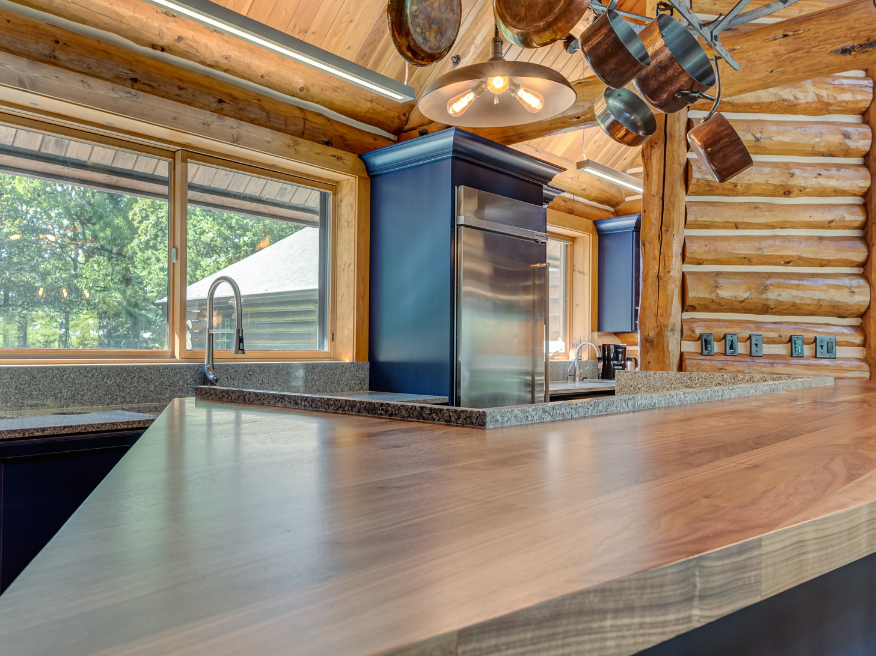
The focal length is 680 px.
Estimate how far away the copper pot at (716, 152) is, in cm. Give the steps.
Endpoints: (704, 118), (741, 171)
Real span ≈ 24.7 cm
Apparent span = √((741 - 704)² + (171 - 118)²) = 65 px
Distance = focal length × real span / apparent span = 680 × 24.7 / 65 = 258.4 cm
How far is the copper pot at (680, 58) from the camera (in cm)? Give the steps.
Endpoints: (641, 30), (694, 101)
Real span ≈ 25.2 cm
Apparent span = √((694 - 641)² + (101 - 30)²) = 89 px
Distance = focal length × real span / apparent span = 680 × 25.2 / 89 = 192.5 cm
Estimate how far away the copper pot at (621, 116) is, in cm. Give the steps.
Endpoints: (602, 93), (646, 139)
Real span ≈ 21.1 cm
Apparent span = √((646 - 602)² + (139 - 93)²) = 64 px
Distance = focal length × real span / apparent span = 680 × 21.1 / 64 = 224.2 cm
